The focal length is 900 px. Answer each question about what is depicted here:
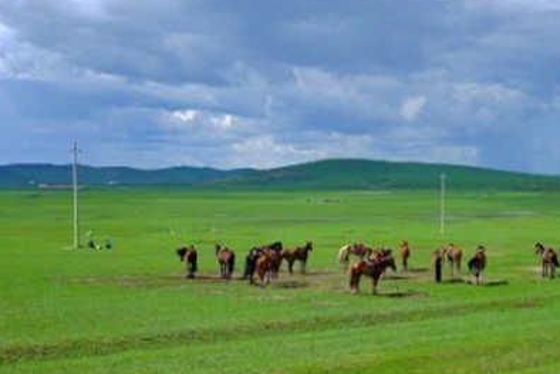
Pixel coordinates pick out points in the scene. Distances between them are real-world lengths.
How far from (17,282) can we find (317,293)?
41.7ft

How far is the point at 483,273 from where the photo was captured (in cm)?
4169

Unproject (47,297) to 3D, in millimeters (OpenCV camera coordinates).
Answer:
(-8421, 4024, 32780)

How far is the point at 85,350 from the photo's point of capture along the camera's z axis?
2288 centimetres

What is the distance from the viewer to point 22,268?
43994 millimetres

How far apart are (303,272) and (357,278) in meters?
7.70

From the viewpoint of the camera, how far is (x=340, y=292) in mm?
35185

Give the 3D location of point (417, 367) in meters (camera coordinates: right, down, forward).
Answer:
(3.24, 4.27, 21.07)

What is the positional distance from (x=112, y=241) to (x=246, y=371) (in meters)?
48.1

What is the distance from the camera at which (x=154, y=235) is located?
7325 cm

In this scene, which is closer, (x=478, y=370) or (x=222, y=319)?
(x=478, y=370)

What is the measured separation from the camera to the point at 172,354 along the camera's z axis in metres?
22.3

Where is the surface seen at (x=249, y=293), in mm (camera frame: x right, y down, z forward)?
(-1177, 4118, 34621)

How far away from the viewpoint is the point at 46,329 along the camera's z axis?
25.6 meters

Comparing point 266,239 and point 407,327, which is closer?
point 407,327

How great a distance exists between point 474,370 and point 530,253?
34003 millimetres

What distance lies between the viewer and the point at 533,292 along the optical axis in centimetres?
3513

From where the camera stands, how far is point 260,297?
1313 inches

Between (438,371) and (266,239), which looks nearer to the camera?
(438,371)

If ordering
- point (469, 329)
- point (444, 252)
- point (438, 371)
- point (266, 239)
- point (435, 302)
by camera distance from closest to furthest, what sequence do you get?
point (438, 371) < point (469, 329) < point (435, 302) < point (444, 252) < point (266, 239)

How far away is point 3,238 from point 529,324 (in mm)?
50940

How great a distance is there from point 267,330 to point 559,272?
21.7 meters

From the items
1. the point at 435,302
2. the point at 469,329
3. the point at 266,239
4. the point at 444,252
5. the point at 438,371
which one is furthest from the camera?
the point at 266,239
